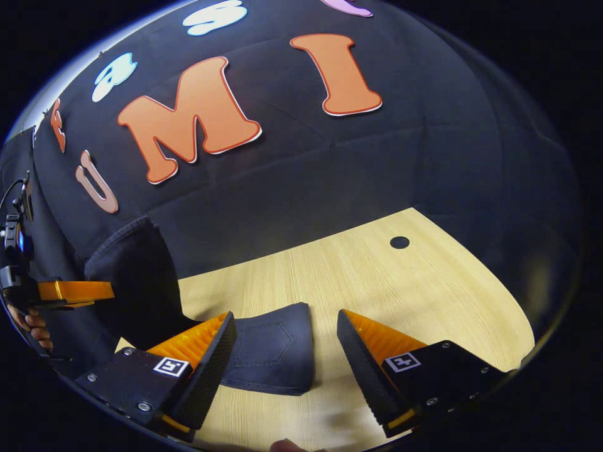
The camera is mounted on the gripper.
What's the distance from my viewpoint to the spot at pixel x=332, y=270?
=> 52.0 cm
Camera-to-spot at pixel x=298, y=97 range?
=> 37.7 cm
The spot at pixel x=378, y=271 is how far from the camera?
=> 46.6 cm
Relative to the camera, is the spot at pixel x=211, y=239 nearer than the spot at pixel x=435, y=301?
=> nope
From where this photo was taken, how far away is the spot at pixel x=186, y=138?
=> 39.3 cm
